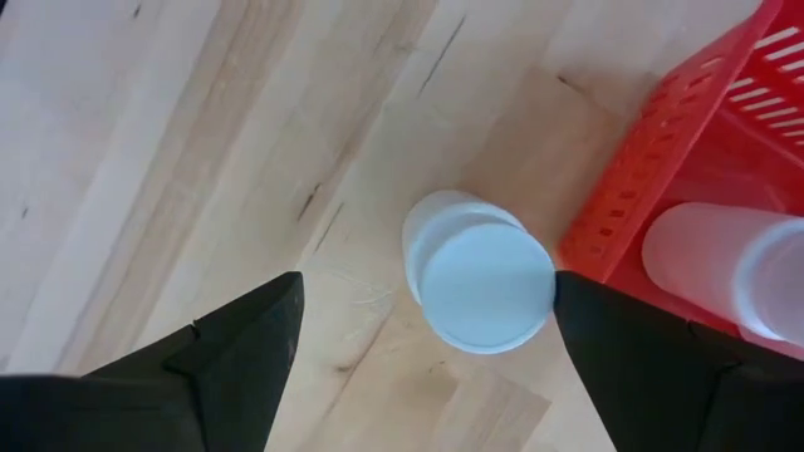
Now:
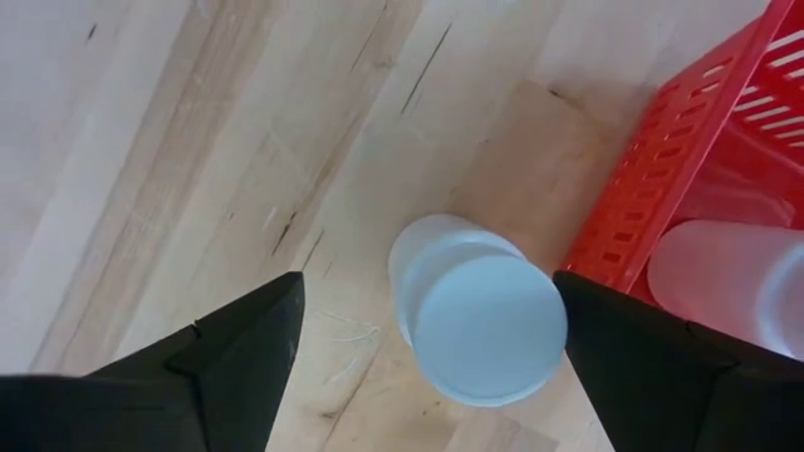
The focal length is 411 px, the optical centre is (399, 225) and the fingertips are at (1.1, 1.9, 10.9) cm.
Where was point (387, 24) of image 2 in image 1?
[409, 10]
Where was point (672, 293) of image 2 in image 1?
[663, 267]
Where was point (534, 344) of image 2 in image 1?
[523, 302]
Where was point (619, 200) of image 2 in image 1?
[617, 180]
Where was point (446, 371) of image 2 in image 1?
[453, 321]
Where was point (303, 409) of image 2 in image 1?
[319, 365]
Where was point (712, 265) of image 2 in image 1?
[701, 242]
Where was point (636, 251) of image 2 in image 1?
[626, 227]
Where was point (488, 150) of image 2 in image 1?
[498, 131]
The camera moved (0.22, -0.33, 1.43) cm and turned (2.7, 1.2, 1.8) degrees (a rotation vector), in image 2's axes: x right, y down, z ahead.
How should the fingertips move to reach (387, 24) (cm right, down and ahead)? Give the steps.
In image 1: (409, 10)
Lens distortion: small, but the shift is too small to rely on once the turn is undone
Depth ≈ 15.0 cm
Right of the camera = (x − centre x) × depth ÷ focal length = (387 − 399) × 15.0 ÷ 411 = -0.4 cm
Down from the camera = (y − centre y) × depth ÷ focal length = (24 − 225) × 15.0 ÷ 411 = -7.3 cm
Offset = (right, down, depth) − fingertips = (-0.4, -7.3, 15.0) − (1.1, 1.9, 10.9) = (-1.5, -9.2, 4.1) cm
Between the fingers? no
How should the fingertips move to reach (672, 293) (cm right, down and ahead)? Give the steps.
In image 1: (663, 267)
Lens distortion: small
Without the rotation = (663, 267) rotated by (-2.7, -1.2, -1.8) degrees = (654, 278)
Shift in x = 654 − 672 = -18 px
Pixels from centre = 654 − 399 = 255 px
Depth = (focal length × move right − pixels from centre × move ahead) ÷ shift = (411 × 0.22 − 255 × 1.43) ÷ (-18) = (90.42 − 364.65) ÷ (-18) = -274.23 ÷ (-18) = 15.2 cm
Right of the camera ≈ 10.2 cm
Down from the camera ≈ 2.6 cm
Offset = (right, down, depth) − fingertips = (10.2, 2.6, 15.2) − (1.1, 1.9, 10.9) = (9.1, 0.7, 4.3) cm
Between the fingers? no
